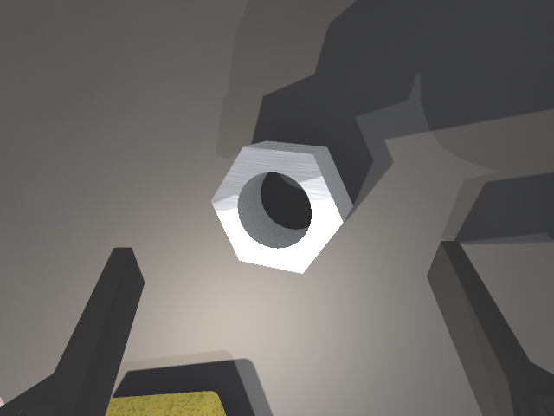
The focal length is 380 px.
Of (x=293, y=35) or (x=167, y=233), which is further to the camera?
(x=167, y=233)

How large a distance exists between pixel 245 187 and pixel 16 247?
14.6cm

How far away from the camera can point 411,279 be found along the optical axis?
132 millimetres

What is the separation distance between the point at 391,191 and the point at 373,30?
0.165ft

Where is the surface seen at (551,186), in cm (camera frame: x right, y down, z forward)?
(8.0, -0.6, 11.1)

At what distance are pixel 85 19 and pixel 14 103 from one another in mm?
56

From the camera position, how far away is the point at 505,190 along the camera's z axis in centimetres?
11.5

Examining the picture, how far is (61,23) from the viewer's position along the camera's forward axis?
15.3cm

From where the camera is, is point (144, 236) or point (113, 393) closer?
point (144, 236)

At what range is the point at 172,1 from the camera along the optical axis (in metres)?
0.135

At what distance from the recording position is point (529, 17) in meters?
0.103

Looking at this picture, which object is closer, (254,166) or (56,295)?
(254,166)

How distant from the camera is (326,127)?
12.8cm

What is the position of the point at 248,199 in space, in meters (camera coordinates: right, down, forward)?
(-0.010, -0.003, 0.132)

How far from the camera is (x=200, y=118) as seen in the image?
14.3 cm

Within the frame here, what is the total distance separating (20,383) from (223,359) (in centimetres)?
14.6

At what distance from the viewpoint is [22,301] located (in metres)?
0.206
